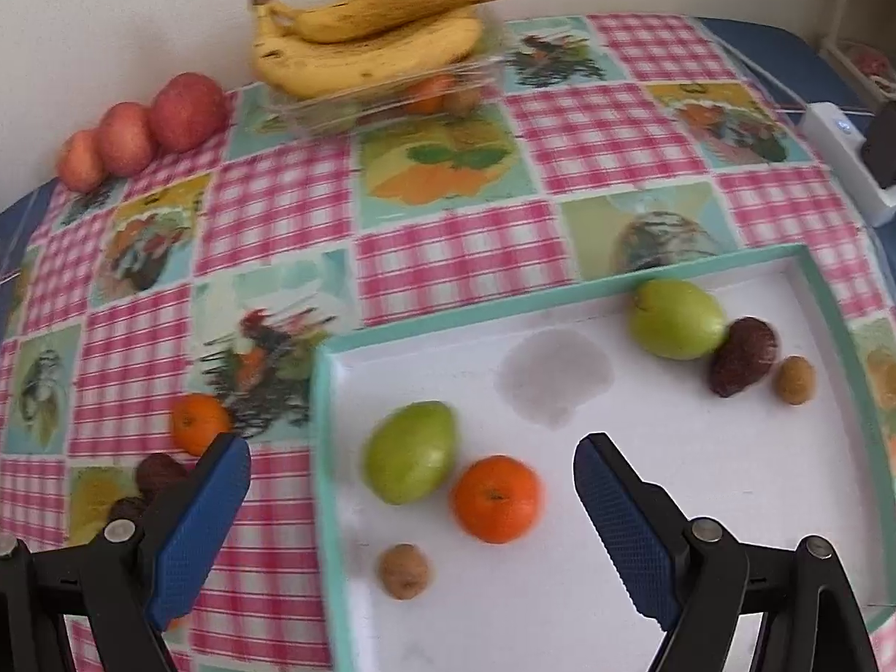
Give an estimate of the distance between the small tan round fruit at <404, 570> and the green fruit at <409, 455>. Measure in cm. 5.2
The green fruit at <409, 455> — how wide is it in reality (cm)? 3.9
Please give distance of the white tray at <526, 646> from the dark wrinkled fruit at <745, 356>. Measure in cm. 17.1
